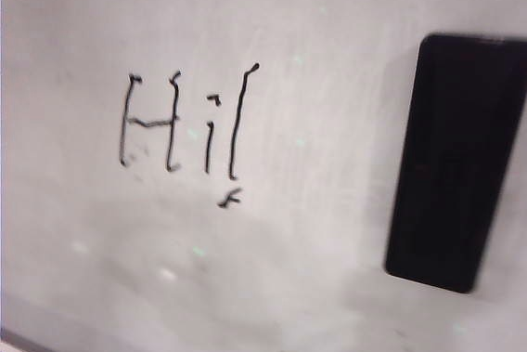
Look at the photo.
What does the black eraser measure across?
5.1 cm
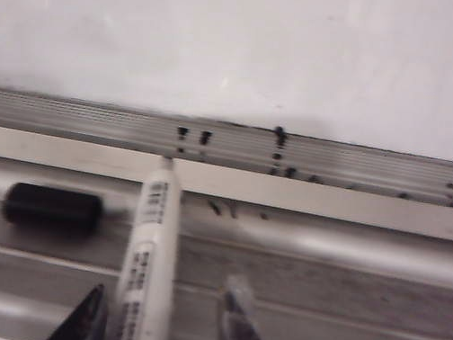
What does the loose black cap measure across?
1.4 cm
